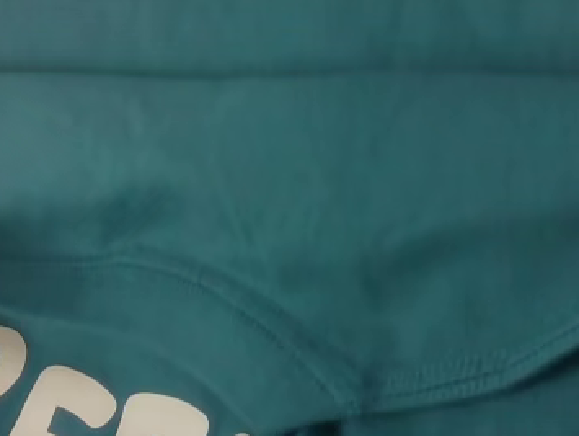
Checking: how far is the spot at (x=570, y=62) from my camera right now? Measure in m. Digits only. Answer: 0.251
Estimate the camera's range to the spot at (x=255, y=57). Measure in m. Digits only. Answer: 0.305
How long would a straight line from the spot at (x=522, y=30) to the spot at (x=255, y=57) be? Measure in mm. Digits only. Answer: 84
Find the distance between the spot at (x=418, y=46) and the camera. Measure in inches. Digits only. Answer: 10.8
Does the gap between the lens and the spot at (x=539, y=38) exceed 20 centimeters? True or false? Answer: True
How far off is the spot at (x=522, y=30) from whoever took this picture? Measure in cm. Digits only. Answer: 25.9
